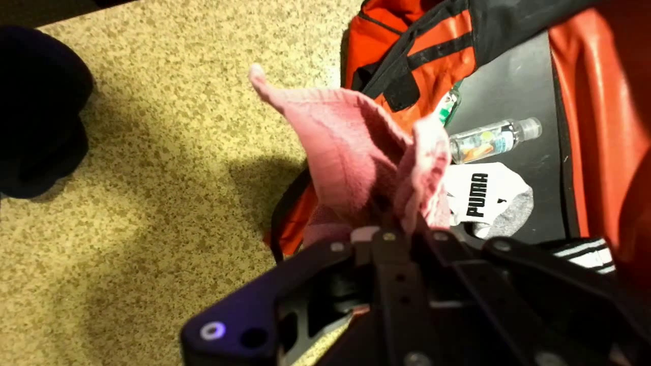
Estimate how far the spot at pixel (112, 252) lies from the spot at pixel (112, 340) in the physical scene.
~11 centimetres

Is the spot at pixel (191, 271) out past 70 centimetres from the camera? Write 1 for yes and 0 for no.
0

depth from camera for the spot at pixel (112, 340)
It's about 45 centimetres away.

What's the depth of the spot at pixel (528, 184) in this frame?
Looks like 45 centimetres.

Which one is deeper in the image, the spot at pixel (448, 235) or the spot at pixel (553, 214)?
That would be the spot at pixel (553, 214).

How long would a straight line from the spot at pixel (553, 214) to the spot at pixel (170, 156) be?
~47 centimetres

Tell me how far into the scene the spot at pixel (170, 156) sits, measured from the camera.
Maybe 43 centimetres.

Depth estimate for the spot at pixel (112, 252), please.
Approximately 44 centimetres.

